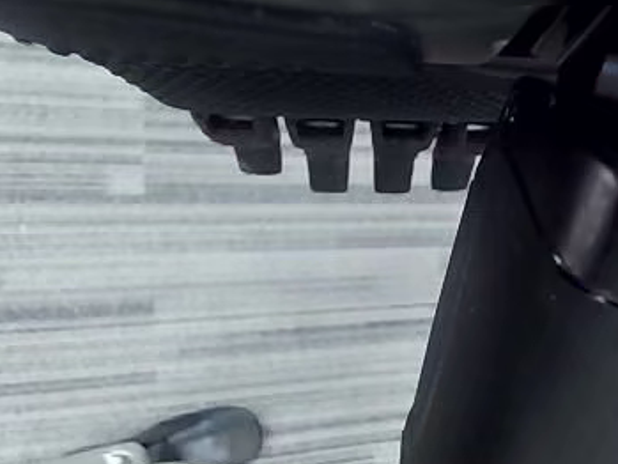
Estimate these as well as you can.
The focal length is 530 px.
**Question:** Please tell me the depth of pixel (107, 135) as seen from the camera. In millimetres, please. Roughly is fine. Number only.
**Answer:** 618

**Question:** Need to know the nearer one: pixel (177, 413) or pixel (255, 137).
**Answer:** pixel (255, 137)

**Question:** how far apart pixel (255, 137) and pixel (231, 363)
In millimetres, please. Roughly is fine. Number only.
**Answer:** 491

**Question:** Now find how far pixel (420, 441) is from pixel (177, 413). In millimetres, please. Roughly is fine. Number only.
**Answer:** 554

